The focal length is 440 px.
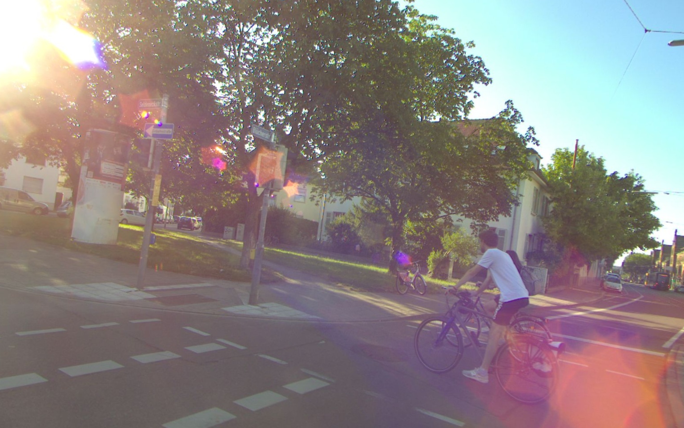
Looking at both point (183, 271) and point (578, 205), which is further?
point (578, 205)

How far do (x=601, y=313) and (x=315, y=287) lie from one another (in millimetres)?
13599

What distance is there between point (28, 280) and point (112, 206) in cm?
627

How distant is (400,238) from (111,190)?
43.7ft

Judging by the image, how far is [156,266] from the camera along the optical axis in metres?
11.7

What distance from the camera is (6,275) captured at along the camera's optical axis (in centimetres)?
844

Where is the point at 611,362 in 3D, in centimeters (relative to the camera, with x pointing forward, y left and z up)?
(822, -498, -265)

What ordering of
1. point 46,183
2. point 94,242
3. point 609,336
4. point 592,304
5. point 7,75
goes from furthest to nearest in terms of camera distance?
1. point 46,183
2. point 592,304
3. point 7,75
4. point 94,242
5. point 609,336

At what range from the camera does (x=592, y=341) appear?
10491 mm

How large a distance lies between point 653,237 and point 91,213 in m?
43.5

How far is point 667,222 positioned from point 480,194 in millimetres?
24794

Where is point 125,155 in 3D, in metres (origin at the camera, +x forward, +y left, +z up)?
(14.42, 7.21, 1.87)

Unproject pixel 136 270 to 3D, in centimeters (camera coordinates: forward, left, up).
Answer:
(1113, 532, -141)

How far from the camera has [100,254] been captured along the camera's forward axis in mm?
13421

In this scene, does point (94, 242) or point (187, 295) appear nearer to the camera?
point (187, 295)

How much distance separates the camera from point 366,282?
1575 cm

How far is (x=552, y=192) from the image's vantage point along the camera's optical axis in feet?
111

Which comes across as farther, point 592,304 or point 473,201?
point 592,304

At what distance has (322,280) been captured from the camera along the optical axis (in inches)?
565

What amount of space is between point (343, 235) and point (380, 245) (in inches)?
122

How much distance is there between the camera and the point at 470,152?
16871mm

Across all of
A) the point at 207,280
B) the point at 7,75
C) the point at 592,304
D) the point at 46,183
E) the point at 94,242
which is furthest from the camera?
the point at 46,183

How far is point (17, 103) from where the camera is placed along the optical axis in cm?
1531
